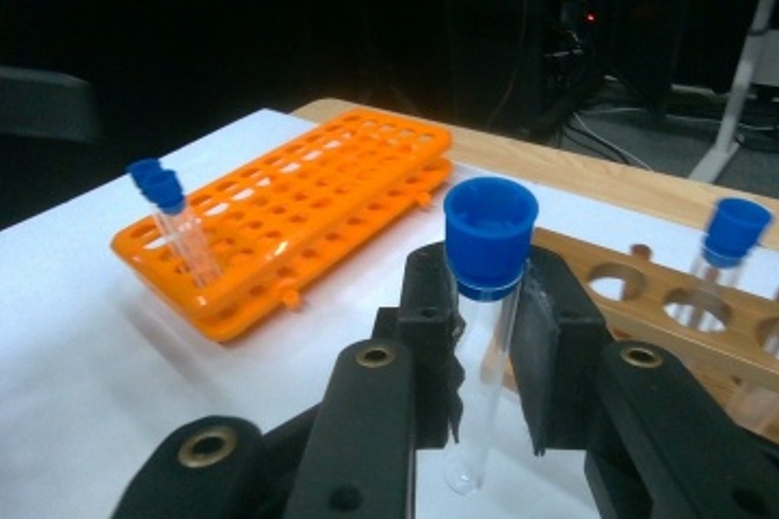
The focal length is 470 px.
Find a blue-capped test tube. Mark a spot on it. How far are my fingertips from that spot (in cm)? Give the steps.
Where the fingertips would meet: pixel (471, 286), depth ≈ 11.2 cm
Blue-capped test tube: pixel (156, 180), depth ≈ 23.5 cm
Forward = object depth − fingertip depth = 23.5 − 11.2 = 12.3 cm
Right of the fingertips ≈ -14.8 cm
Down from the fingertips ≈ -4.6 cm
Total distance = √(forward² + right² + down²) = √(12.3² + (-14.8)² + (-4.6)²) = 19.8 cm
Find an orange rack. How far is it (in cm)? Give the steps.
Position in the image: (306, 202)
Edge pixels: (159, 294), (449, 139)
Size in pixels = √((449 − 159)² + (294 − 139)²) = 329 px
True size ≈ 23.6 cm
Distance from the camera = focal length × true size ÷ size in pixels = 470 × 23.6 ÷ 329 = 33.7 cm
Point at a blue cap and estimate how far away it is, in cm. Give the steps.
Position in the image: (490, 206)
Edge pixels: (491, 178), (491, 299)
Size in pixels = 299 − 178 = 121 px
True size ≈ 2.0 cm
Distance from the camera = focal length × true size ÷ size in pixels = 470 × 2.0 ÷ 121 = 7.8 cm
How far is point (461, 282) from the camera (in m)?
0.08
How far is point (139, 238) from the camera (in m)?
0.32
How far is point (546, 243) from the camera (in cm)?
20.8
